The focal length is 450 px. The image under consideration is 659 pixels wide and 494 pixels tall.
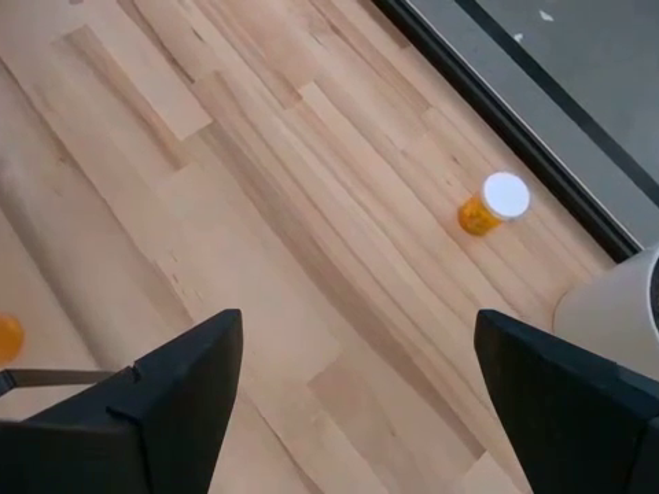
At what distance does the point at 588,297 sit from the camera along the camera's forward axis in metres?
0.405

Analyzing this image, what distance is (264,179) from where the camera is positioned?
1.497 feet

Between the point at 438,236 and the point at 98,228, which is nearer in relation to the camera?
the point at 98,228

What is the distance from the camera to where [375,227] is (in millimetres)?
458

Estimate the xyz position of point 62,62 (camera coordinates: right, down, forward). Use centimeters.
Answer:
(-28.2, -19.5, 46.4)

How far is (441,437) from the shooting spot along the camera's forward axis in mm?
405

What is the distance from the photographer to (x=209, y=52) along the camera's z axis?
49.2 cm

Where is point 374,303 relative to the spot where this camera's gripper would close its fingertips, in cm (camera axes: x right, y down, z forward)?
(3.4, 3.6, 32.4)

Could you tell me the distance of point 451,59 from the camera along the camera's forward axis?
1.707 ft

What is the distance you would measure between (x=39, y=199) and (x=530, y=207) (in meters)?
0.503

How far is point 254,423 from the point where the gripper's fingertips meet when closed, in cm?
31.7

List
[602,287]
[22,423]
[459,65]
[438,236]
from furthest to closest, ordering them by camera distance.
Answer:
[459,65]
[438,236]
[602,287]
[22,423]

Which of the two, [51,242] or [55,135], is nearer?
[51,242]

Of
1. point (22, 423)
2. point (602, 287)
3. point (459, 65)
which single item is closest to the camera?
point (22, 423)

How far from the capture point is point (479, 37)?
1.657m

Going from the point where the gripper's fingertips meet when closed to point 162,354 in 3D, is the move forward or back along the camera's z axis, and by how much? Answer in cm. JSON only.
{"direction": "back", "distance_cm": 3.2}

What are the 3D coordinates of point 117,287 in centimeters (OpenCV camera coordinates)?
(-19.5, 3.7, 40.4)

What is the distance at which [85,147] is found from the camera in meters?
0.440

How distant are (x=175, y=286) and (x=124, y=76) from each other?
238 millimetres

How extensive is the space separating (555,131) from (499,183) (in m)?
1.368

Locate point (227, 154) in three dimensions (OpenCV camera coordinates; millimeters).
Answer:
(-106, -96, 459)

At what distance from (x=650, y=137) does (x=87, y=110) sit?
1.857m

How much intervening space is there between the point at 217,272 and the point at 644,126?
71.36 inches

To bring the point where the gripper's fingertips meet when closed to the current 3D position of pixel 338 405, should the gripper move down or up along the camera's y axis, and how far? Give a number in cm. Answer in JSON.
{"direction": "down", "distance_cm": 12.4}

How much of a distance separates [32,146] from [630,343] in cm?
55.9

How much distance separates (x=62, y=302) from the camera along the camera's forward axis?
0.393 meters

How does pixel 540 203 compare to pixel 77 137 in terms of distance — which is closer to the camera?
pixel 77 137
